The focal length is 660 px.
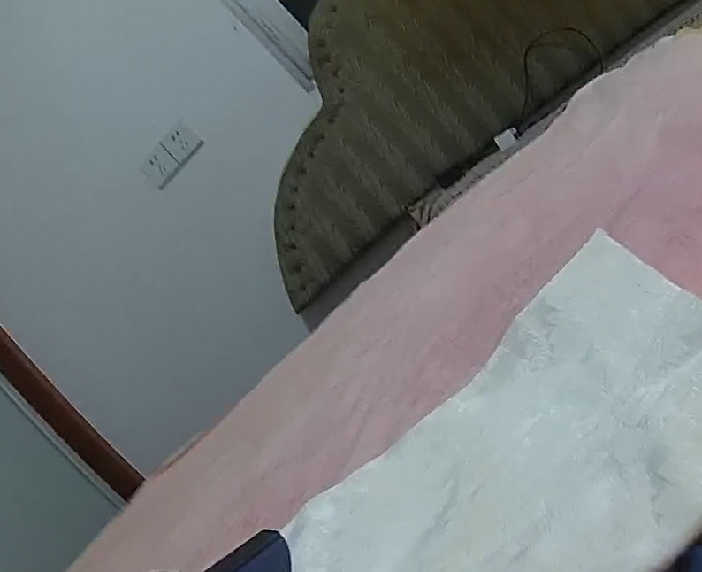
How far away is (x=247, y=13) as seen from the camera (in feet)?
5.193

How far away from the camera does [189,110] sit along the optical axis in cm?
162.5

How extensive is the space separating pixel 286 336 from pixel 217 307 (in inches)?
7.59

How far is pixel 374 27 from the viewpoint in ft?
5.049

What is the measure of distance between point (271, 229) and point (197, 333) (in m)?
0.320

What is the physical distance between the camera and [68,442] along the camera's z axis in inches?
67.37

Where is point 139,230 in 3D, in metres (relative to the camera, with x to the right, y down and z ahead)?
(-0.553, -0.155, 1.666)

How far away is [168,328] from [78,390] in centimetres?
33.2

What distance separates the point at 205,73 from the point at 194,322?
0.628m

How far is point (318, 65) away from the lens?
156.3 cm

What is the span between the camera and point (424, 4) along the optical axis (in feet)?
4.993

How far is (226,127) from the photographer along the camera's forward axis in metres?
1.623

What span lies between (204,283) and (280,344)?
0.250m

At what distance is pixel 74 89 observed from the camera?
1.644 metres

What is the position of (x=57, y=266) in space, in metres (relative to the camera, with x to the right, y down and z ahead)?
(-0.808, -0.081, 1.694)

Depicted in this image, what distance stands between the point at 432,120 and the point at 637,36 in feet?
1.876

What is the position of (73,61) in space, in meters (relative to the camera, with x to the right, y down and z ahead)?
(-0.776, -0.624, 1.636)

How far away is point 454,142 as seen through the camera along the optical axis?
5.073 feet
